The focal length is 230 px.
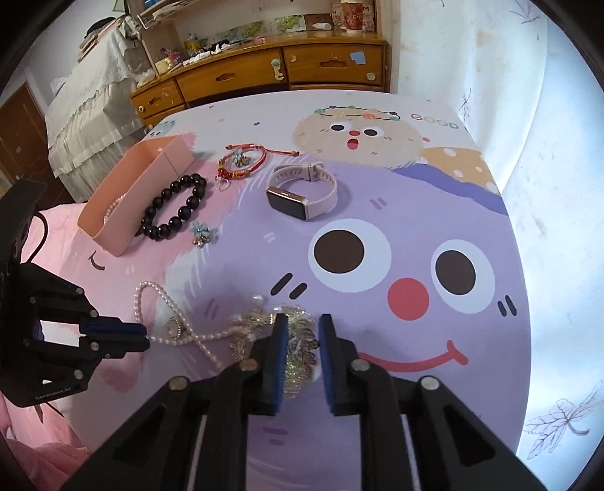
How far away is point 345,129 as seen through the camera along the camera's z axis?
27.2 cm

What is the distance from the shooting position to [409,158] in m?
0.231

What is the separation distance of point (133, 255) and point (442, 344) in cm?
31.9

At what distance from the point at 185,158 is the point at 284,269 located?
0.755 ft

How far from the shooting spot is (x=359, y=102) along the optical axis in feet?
1.030

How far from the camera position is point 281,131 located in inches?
11.32

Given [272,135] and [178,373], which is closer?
[178,373]

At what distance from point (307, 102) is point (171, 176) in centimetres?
25.3

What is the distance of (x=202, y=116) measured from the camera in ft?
1.240

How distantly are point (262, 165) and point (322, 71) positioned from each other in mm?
655

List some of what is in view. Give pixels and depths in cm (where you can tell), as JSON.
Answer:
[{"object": "necklace", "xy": [166, 302]}, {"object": "comb", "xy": [298, 344], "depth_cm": 13.1}]

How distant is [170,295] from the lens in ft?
0.614

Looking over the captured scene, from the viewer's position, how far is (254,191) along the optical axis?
0.232 metres

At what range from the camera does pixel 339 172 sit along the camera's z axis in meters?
0.229

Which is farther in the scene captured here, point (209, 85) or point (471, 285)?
point (209, 85)

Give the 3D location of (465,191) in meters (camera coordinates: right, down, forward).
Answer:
(0.178, -0.075, 0.199)

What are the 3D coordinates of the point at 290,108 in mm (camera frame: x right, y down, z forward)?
(-21, -252, 325)

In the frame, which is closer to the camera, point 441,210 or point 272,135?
point 441,210
